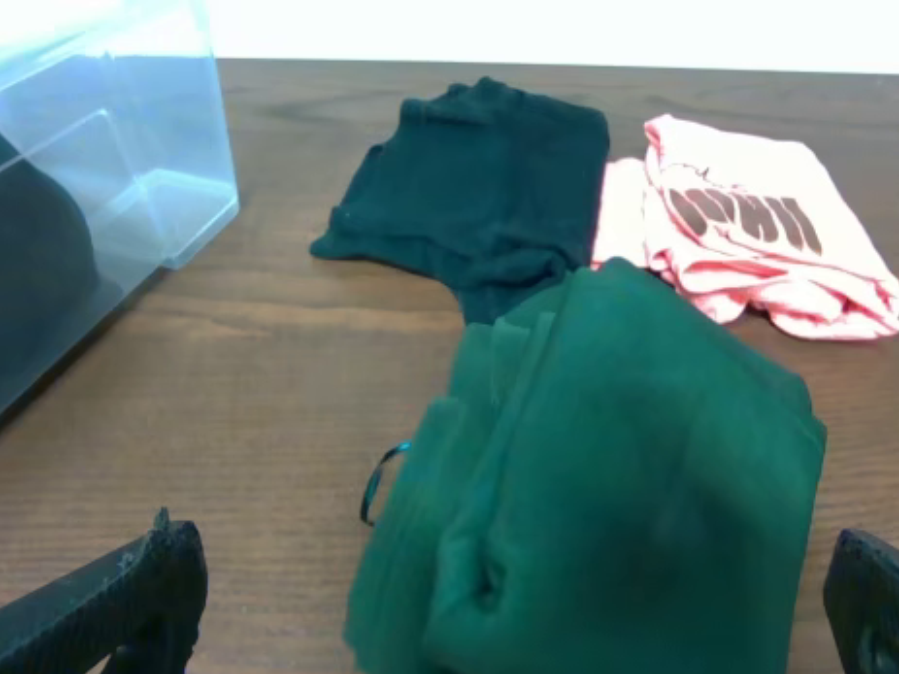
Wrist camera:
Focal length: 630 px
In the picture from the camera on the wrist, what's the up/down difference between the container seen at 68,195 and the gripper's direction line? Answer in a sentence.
Nudge it 23 mm up.
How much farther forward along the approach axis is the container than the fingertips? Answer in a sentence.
I'd say 177 mm.
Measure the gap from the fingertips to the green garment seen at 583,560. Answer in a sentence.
I estimate 82 mm.
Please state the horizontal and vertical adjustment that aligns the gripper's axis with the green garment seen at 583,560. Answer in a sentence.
Move 18 mm right and 53 mm down.
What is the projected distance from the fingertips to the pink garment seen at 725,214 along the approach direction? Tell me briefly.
251 mm ahead.
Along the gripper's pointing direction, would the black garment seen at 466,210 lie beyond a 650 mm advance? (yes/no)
No.
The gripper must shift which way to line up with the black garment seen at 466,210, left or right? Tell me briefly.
My answer: left.
